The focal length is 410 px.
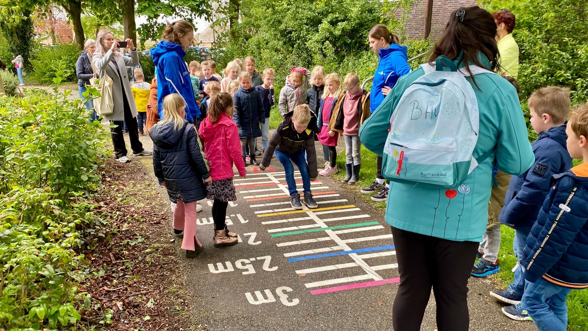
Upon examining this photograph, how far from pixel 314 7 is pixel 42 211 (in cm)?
1487

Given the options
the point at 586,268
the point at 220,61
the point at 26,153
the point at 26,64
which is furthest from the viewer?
the point at 26,64

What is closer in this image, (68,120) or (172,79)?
(68,120)

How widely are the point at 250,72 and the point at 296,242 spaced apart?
4759 millimetres

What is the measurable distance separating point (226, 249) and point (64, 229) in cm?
189

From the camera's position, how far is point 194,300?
3.52 meters

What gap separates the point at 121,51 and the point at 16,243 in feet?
21.1

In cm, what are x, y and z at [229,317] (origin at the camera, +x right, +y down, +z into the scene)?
(-51, 121, 327)

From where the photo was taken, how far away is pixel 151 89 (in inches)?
318

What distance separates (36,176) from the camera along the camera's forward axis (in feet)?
12.9

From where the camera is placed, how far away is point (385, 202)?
5.91m

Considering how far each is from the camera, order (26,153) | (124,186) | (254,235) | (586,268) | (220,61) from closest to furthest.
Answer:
(586,268)
(26,153)
(254,235)
(124,186)
(220,61)

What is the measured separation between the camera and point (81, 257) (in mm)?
2803

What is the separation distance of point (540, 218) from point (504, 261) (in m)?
1.67

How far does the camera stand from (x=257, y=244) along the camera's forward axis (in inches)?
182

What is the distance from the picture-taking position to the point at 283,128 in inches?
220

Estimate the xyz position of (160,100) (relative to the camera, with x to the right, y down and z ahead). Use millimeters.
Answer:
(-1705, -826, 5270)

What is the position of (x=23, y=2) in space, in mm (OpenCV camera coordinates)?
(-12012, -7221, 18359)

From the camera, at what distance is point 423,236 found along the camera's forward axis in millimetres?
2129

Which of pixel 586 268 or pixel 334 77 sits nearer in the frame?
pixel 586 268

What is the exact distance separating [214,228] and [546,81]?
24.3ft

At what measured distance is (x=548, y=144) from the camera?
300 cm

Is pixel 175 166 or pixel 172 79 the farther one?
pixel 172 79
